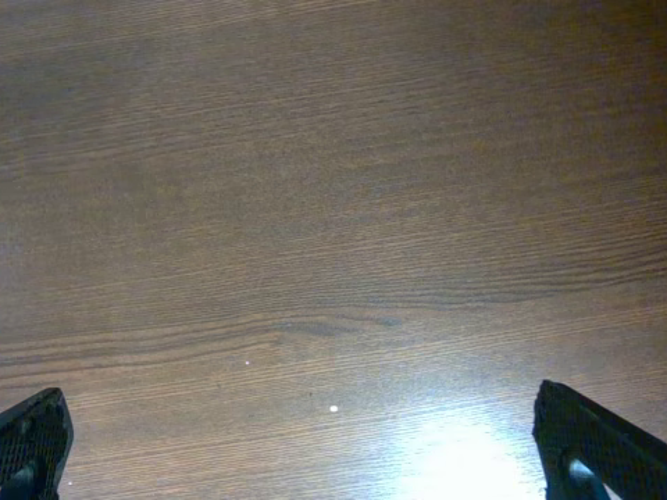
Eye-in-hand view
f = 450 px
Operator: Tell me the distance from the viewpoint to the spot at (81, 240). Don't use digits.
Robot: thirty-five centimetres
Operator: How much distance lies between the spot at (382, 104) and the spot at (181, 39), point to point? Don't use digits.
Robot: eighteen centimetres
Operator: If you stretched a string from the spot at (81, 240) straight to the spot at (278, 190), how long would it be? Don't use digits.
Robot: seventeen centimetres
Operator: depth from camera for the spot at (559, 67)
Don't use digits.
Robot: forty-one centimetres
Operator: How much distance separates the camera from the spot at (320, 192)? Don't use digits.
Robot: thirty-eight centimetres
Operator: Estimate the real-world distance between the spot at (159, 324) and the spot at (320, 192). Don't use digits.
Robot: seventeen centimetres
